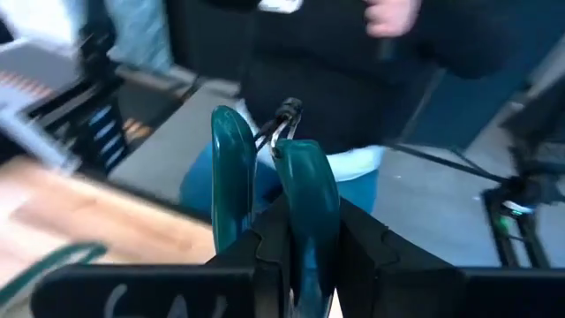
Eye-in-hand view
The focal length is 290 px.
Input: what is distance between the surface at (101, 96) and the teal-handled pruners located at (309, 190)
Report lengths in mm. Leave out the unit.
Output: 674
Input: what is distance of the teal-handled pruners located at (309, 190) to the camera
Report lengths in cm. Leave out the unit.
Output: 7.8
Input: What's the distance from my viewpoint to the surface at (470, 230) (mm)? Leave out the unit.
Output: 1573
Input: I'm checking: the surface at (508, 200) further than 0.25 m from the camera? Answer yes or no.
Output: yes
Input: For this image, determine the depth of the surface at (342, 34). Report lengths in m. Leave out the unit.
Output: 0.521
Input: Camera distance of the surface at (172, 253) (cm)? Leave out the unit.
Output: 42.2
